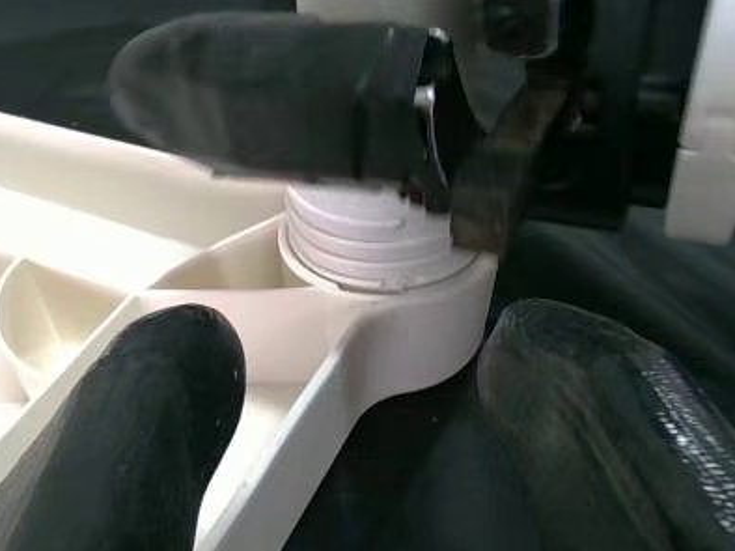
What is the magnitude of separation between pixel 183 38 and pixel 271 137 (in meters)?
0.021

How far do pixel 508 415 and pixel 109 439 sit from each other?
47 millimetres

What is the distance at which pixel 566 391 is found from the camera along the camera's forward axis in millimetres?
78

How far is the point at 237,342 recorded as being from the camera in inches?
3.76

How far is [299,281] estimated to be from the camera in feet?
0.582

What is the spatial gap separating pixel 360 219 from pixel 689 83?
0.227ft

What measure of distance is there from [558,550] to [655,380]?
0.066 ft

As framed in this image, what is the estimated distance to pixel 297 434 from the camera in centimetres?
15.4

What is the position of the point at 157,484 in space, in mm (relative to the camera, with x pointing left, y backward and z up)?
(18, -64, -18)

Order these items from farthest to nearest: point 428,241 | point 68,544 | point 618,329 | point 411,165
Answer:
point 428,241 > point 411,165 > point 618,329 > point 68,544

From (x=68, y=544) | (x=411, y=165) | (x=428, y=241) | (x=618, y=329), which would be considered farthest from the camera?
(x=428, y=241)

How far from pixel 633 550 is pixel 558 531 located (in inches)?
0.51

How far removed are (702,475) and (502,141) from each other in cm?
6.3

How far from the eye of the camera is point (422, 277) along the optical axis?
0.171 m

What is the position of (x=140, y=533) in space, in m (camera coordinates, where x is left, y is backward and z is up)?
(0.019, -0.061, -0.021)

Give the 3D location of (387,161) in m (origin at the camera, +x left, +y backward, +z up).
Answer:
(-0.002, -0.113, 0.017)

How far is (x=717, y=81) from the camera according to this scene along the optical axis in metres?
0.109

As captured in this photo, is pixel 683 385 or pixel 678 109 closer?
pixel 683 385

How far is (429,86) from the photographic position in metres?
0.109

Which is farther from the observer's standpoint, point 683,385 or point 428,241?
point 428,241

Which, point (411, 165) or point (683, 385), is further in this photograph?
point (411, 165)

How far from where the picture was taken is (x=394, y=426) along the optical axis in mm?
193

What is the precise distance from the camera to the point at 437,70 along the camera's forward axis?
11.1cm
